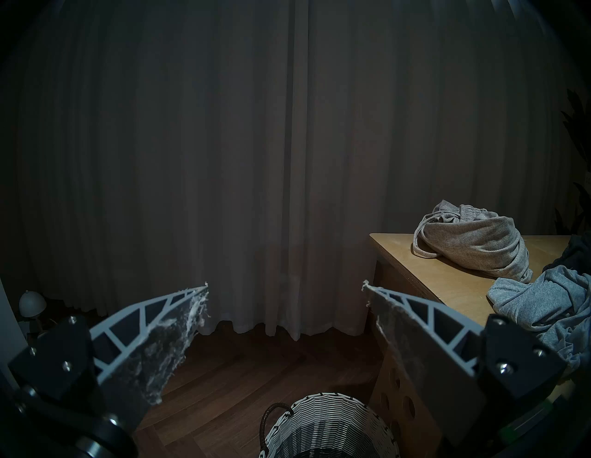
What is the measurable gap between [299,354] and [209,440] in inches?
21.89

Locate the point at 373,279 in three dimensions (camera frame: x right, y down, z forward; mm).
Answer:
(434, 274, 1175)

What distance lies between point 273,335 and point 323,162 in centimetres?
94.2

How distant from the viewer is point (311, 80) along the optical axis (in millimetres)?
917

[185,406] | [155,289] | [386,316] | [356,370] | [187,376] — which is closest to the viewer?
[386,316]

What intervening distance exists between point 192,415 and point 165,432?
0.407 feet

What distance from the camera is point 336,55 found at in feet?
2.95

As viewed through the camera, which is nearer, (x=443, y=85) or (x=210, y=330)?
(x=443, y=85)

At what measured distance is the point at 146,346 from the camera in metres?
0.06

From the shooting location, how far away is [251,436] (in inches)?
26.94

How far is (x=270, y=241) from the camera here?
108.6 cm

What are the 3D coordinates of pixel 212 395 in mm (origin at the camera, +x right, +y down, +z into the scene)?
(-329, 693, 834)

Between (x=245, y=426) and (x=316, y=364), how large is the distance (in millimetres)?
427

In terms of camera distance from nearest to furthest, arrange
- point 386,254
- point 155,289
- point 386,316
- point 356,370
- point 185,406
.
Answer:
1. point 386,316
2. point 386,254
3. point 185,406
4. point 356,370
5. point 155,289

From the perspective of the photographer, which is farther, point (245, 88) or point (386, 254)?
point (245, 88)

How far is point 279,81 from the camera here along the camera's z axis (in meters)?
0.90

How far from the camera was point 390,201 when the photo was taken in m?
1.10

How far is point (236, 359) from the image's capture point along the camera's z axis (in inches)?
40.56

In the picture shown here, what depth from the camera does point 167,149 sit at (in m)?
0.97

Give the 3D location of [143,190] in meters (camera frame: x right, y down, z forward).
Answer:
(-0.712, -0.181, 1.015)

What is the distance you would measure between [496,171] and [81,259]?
93.95 inches

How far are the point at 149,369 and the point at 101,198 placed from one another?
1.37 meters

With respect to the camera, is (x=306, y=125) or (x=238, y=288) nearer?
(x=306, y=125)
